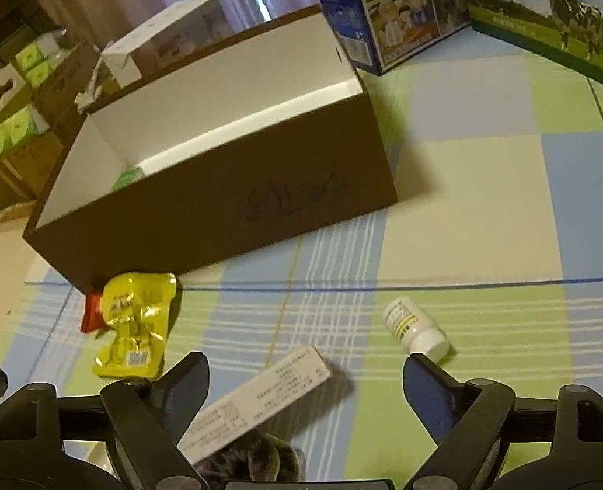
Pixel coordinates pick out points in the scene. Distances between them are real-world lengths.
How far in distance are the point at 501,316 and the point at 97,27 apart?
76.90 inches

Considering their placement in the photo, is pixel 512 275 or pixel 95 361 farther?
pixel 95 361

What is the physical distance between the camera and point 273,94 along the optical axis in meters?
0.55

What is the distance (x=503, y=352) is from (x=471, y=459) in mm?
235

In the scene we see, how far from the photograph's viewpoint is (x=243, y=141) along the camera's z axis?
31.8 centimetres

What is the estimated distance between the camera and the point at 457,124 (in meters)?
0.43

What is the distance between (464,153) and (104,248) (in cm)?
35.7

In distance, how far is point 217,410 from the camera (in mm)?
256

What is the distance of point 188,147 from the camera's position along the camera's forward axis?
57.7 centimetres

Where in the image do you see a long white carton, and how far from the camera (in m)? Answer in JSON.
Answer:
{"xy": [260, 398], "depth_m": 0.262}

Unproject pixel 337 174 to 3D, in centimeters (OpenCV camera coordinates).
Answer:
(2.9, -5.7, 35.3)

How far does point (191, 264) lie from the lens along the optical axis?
0.41m

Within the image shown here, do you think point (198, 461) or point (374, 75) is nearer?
point (198, 461)

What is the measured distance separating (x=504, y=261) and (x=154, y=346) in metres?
0.30

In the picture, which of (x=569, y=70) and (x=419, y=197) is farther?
(x=569, y=70)

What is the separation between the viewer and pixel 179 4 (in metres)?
0.66

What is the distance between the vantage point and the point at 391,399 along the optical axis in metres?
0.28

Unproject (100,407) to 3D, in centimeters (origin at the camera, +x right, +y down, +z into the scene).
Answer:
(-4.3, 3.4, 8.1)
